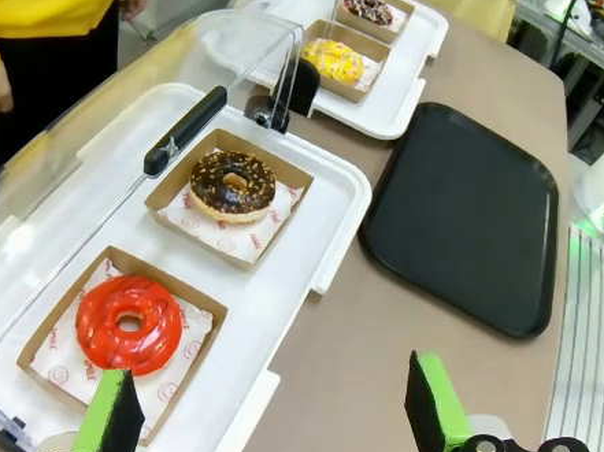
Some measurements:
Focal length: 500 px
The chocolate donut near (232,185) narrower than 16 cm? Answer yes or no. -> yes
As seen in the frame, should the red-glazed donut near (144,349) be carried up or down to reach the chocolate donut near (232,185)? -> up
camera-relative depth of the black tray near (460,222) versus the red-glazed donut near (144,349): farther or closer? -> farther
